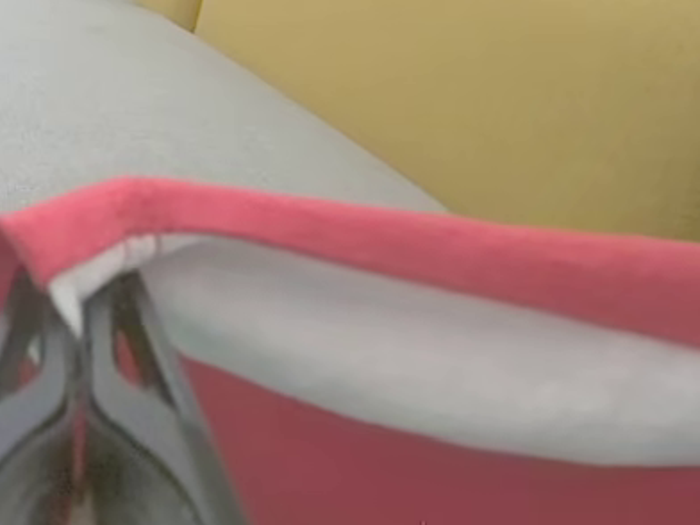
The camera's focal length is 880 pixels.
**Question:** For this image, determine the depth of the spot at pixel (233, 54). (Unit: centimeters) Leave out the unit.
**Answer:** 153.0

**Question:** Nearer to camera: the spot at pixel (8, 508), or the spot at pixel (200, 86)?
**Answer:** spot at pixel (8, 508)

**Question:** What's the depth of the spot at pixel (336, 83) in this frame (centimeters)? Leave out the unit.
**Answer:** 125.5

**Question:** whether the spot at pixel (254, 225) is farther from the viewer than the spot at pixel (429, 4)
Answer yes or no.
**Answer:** No.

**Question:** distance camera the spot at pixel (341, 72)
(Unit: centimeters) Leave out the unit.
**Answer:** 125.1

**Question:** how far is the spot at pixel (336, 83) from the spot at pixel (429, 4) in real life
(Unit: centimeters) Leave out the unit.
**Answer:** 19.2

